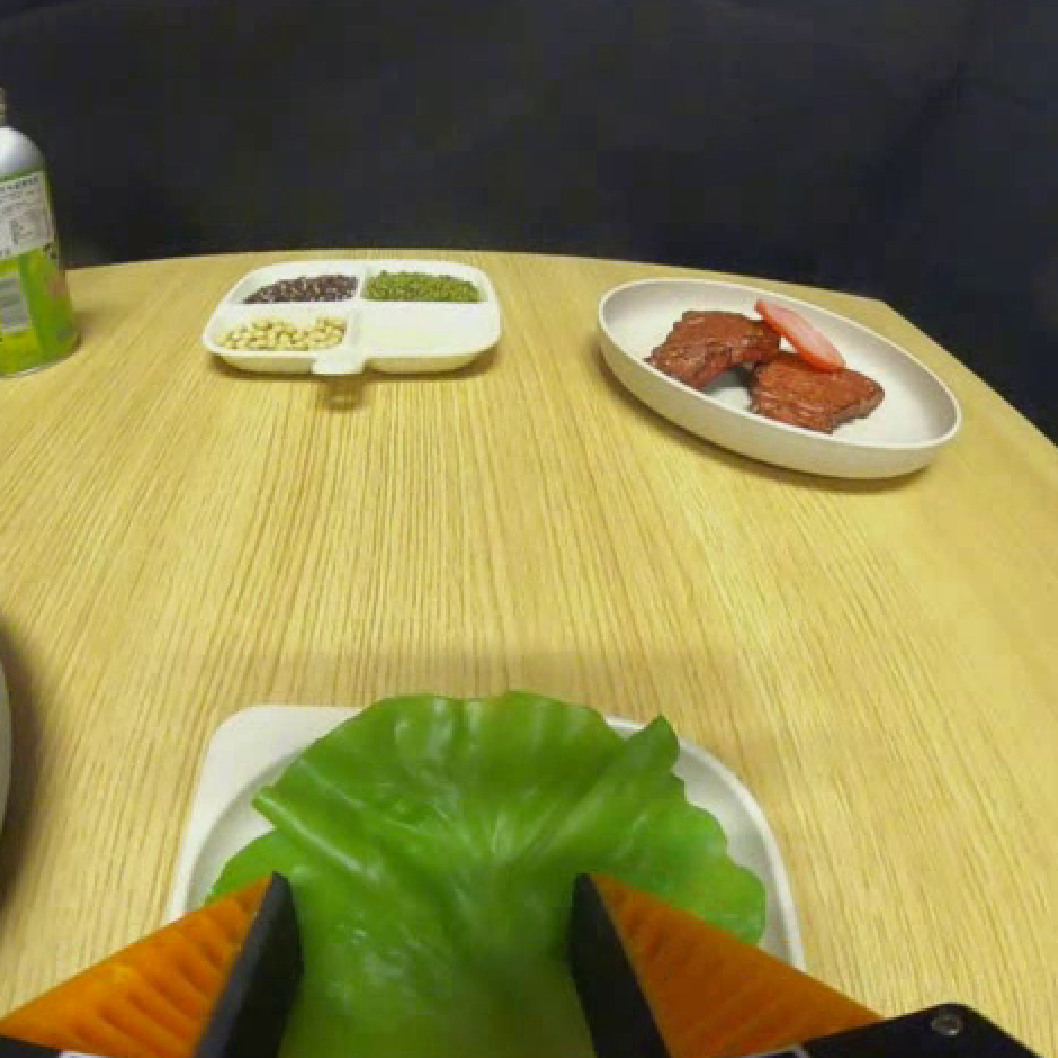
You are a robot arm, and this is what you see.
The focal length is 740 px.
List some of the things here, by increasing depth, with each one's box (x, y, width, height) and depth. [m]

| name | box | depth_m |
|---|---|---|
| brown meat piece | [750, 353, 135, 81] | 0.323 |
| white oval plate | [599, 277, 364, 202] | 0.325 |
| brown meat piece | [648, 311, 133, 78] | 0.332 |
| white divided tray | [203, 259, 299, 117] | 0.362 |

